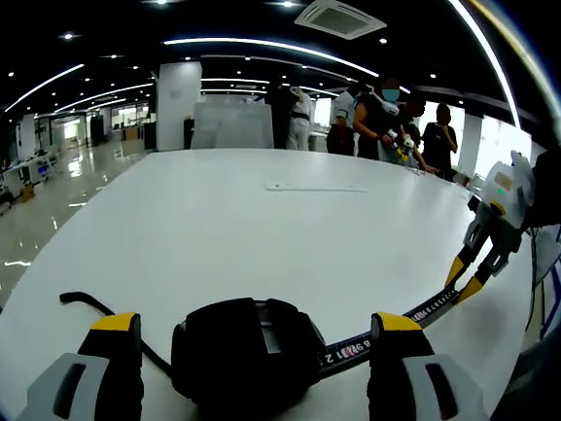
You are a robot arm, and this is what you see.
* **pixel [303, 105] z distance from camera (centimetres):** 242
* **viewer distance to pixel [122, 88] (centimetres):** 358
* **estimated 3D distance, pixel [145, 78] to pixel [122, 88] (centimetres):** 84
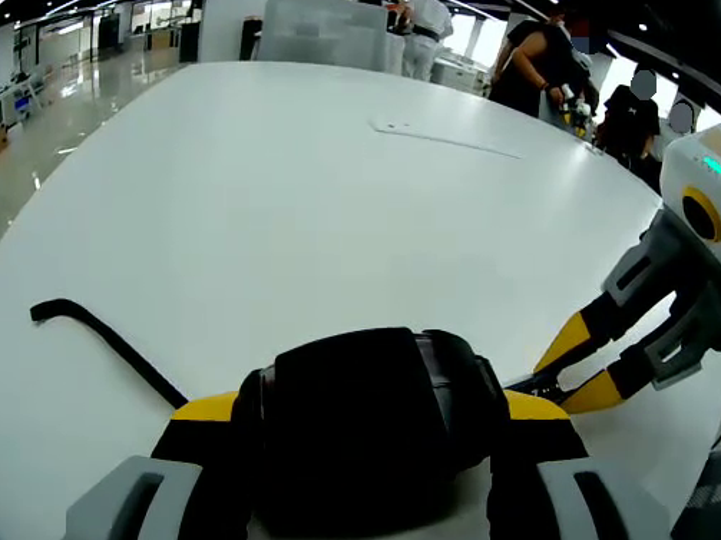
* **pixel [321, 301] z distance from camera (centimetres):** 18
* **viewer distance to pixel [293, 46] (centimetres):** 82
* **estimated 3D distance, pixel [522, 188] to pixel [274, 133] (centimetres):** 36
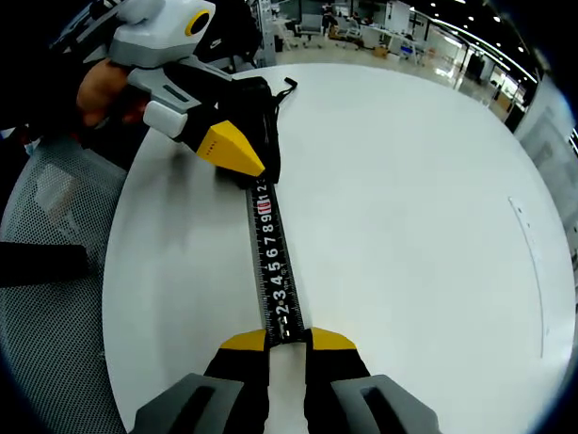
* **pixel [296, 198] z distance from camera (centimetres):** 16
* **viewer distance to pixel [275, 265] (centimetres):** 12
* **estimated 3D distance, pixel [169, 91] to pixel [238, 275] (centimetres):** 15
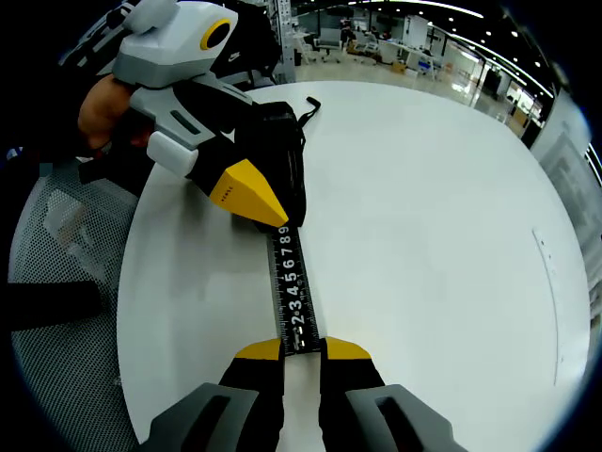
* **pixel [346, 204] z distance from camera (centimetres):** 17
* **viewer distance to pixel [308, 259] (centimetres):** 15
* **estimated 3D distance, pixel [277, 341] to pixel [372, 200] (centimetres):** 14
